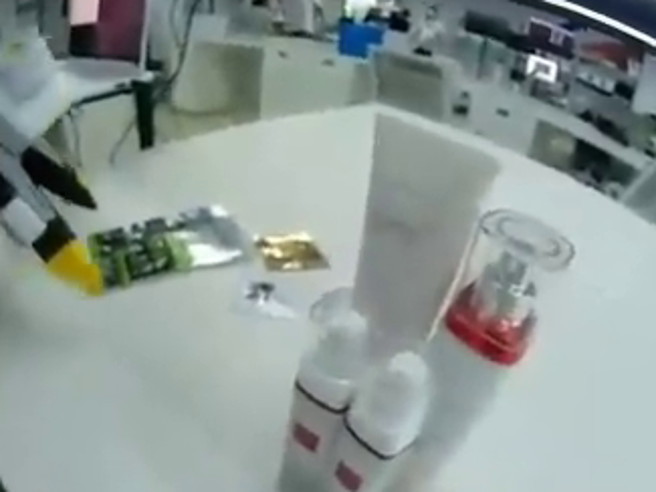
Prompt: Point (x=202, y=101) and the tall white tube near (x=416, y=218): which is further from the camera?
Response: point (x=202, y=101)

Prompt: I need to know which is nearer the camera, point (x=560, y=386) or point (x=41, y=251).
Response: point (x=41, y=251)

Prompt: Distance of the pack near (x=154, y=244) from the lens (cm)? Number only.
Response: 41.4

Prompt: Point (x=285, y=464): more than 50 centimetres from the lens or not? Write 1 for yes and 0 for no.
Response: 0

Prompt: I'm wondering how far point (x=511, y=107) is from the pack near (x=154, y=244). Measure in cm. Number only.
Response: 227.4

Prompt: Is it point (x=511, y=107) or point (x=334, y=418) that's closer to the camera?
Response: point (x=334, y=418)

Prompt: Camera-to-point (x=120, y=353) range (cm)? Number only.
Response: 28.6

